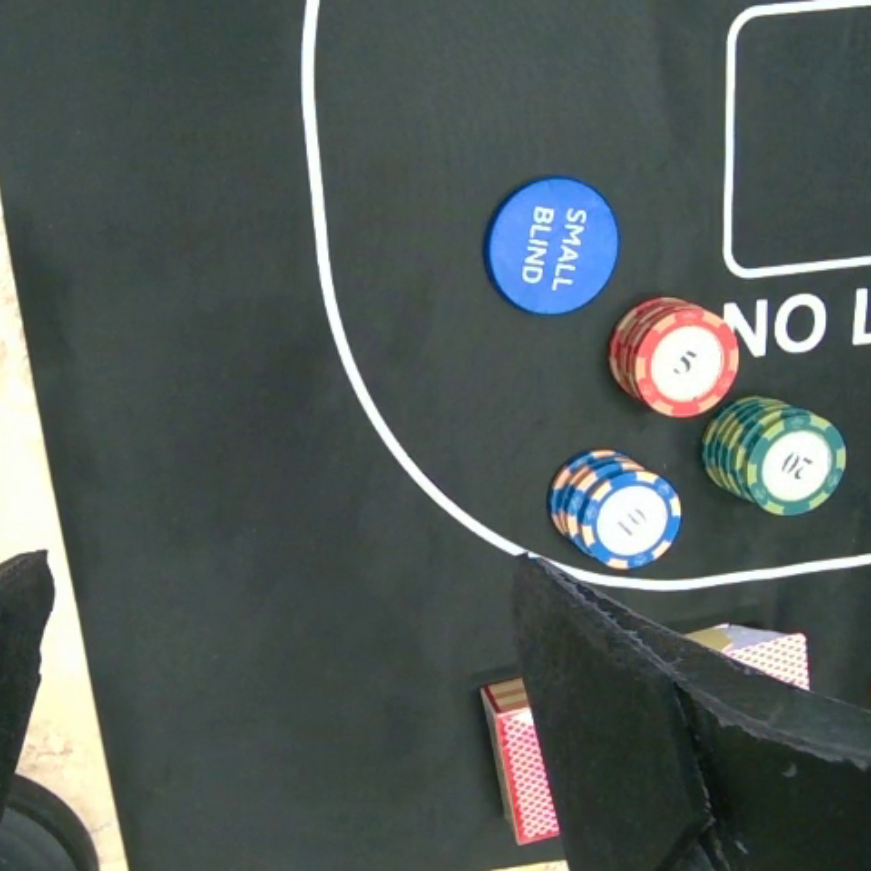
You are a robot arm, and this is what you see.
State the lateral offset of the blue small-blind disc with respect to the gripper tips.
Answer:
right by 3.6 inches
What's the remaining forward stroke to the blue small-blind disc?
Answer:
6.4 inches
